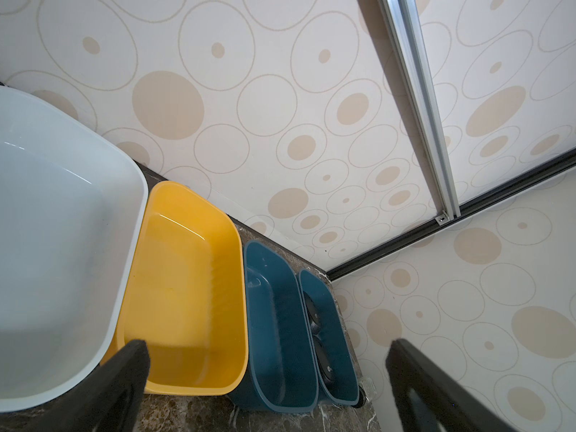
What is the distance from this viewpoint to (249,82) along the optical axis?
373 mm

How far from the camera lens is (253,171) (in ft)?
1.66

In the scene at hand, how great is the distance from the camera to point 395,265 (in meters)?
0.85

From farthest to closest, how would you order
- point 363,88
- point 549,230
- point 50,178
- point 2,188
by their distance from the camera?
point 549,230, point 363,88, point 50,178, point 2,188

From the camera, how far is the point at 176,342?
0.954ft

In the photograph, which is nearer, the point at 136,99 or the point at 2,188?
the point at 2,188

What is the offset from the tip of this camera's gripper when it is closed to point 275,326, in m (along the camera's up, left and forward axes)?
(-0.154, 0.018, 0.382)

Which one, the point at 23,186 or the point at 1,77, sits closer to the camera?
the point at 23,186

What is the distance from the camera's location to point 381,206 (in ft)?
2.33

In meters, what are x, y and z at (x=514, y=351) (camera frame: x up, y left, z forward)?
(-0.307, -0.544, 0.635)

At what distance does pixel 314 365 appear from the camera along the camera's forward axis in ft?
1.36

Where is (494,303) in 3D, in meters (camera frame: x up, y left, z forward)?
(-0.216, -0.539, 0.686)

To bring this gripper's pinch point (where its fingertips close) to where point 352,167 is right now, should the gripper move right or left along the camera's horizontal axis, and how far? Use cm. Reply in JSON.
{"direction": "right", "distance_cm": 15.3}

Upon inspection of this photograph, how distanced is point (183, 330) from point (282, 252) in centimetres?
41.0

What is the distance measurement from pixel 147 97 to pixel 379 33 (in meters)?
0.36

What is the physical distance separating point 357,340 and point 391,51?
2.529 ft

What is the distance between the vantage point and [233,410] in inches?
12.48

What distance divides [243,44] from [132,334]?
14.69 inches

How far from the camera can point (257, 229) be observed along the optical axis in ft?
2.16

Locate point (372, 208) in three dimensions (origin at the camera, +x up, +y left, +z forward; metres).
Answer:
(0.018, -0.237, 0.710)

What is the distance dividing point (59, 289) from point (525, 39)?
72.9 centimetres

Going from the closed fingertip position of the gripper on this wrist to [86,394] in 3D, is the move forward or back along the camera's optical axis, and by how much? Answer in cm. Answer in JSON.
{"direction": "back", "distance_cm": 3.3}

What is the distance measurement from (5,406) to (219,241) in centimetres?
29.8

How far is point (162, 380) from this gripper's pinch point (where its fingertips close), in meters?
0.24

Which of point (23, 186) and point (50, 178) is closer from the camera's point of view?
point (23, 186)

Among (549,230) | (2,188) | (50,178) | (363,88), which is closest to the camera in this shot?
(2,188)

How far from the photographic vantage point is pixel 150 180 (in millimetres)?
388
